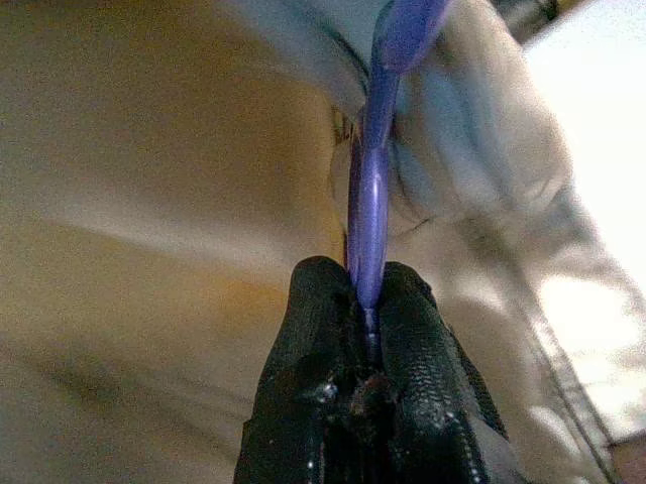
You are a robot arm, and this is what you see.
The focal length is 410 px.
Query: does the surface at (359, 389) sit further than 2.6 cm away from the lens
A) Yes B) No
Result: A) Yes
Query: does the surface at (367, 291) sit further than 10 cm away from the lens
A) Yes B) No
Result: B) No
Query: does the surface at (424, 354) sit further than 3 cm away from the lens
A) Yes B) No
Result: A) Yes
